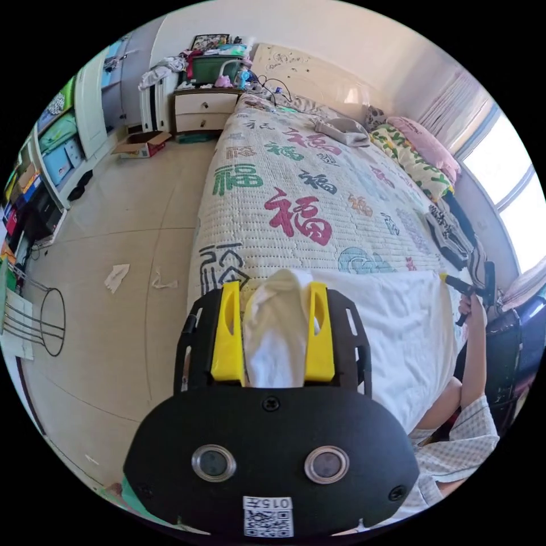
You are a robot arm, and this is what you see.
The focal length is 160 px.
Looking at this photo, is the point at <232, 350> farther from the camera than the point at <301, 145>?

no

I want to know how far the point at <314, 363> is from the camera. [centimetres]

approx. 6 centimetres

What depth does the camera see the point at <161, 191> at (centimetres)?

approx. 74 centimetres

